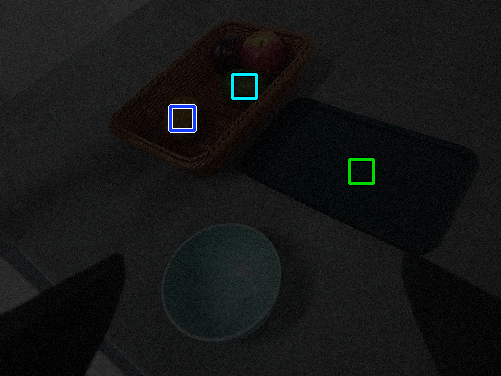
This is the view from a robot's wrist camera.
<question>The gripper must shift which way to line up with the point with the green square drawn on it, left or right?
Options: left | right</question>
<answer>right</answer>
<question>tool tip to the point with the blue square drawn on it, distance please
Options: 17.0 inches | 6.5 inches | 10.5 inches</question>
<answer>17.0 inches</answer>
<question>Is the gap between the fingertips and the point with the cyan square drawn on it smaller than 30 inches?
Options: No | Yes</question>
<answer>Yes</answer>
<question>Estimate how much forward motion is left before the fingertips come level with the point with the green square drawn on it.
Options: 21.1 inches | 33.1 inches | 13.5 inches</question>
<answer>13.5 inches</answer>
